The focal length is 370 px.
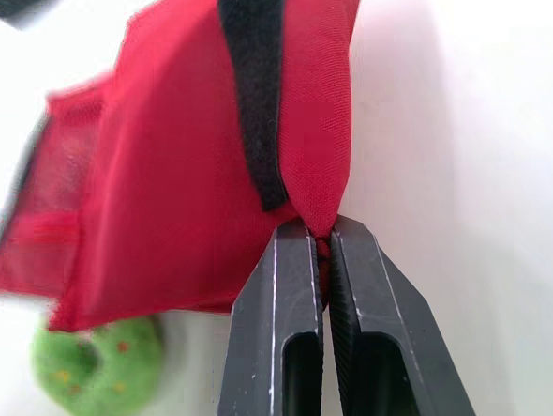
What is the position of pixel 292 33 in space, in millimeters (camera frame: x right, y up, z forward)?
(4, 47, 97)

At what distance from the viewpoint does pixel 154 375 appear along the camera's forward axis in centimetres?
16.4

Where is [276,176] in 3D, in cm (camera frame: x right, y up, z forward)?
(0.0, 0.8, 9.4)

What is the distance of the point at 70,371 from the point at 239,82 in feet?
0.51

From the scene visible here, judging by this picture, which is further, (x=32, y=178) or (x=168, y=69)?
(x=32, y=178)

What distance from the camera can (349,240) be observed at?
0.247 ft

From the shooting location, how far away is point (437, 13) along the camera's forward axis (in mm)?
163

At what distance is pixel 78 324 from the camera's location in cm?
12.8

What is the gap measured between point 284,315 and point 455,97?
0.12m

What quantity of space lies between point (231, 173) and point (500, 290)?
0.09 meters

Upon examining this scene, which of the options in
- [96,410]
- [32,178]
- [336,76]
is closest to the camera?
[336,76]

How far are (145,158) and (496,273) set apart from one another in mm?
117

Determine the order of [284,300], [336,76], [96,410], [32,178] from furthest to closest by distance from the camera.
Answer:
[32,178] > [96,410] > [336,76] > [284,300]

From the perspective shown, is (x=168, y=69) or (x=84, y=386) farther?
(x=84, y=386)

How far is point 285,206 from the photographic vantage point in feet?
0.31

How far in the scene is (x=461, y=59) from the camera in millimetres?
148

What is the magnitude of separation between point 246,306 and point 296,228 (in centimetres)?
2.4

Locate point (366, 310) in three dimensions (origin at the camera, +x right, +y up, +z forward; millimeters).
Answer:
(15, -17, 62)

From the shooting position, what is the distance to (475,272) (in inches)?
4.48

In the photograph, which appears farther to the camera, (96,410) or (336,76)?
(96,410)

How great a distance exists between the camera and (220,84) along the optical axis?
118 mm

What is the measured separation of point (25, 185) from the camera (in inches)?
10.07

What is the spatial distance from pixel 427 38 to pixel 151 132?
12.6 centimetres
